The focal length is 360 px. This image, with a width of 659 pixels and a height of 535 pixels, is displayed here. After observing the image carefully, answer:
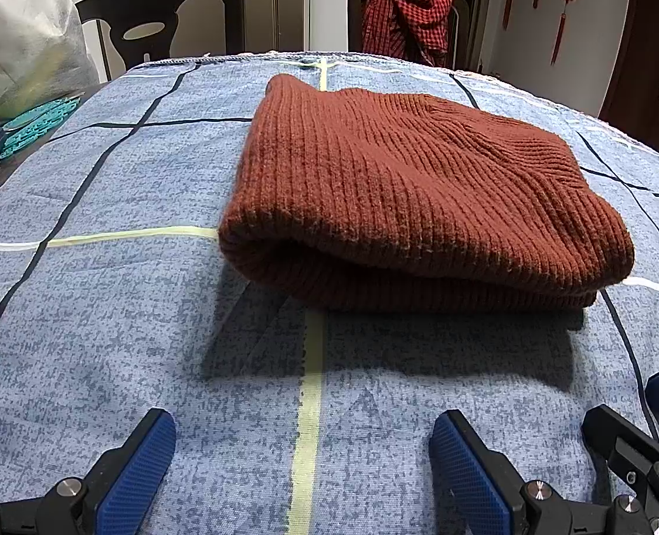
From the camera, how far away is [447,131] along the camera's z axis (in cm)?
19.6

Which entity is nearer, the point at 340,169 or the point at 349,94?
the point at 340,169

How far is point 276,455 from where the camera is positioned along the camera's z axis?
0.100m

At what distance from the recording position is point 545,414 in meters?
0.115

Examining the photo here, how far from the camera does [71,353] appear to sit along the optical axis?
0.117 metres

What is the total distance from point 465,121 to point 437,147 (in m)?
0.059

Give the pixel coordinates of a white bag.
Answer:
(14,29)

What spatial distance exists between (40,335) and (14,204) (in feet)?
0.465

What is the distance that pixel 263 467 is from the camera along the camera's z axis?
0.316 ft

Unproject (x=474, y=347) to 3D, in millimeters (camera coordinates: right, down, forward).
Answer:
(59, 31, 135)

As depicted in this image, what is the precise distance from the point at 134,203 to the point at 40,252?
65 millimetres

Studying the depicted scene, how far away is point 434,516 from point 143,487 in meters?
0.087

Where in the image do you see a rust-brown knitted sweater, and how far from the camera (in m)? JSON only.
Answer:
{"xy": [419, 193], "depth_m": 0.122}

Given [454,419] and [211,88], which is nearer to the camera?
[454,419]

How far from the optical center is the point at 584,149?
337 millimetres

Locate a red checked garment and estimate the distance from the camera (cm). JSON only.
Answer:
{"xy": [401, 11], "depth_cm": 87.0}

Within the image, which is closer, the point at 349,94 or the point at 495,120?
the point at 495,120

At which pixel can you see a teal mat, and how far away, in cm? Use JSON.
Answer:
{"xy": [38, 122], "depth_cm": 34.1}

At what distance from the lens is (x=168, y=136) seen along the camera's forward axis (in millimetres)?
251

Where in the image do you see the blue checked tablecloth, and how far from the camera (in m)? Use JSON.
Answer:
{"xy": [132, 321], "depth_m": 0.130}

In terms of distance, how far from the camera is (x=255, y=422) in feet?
0.350

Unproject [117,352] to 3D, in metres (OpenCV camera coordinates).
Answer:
(-0.082, 0.031, 0.119)
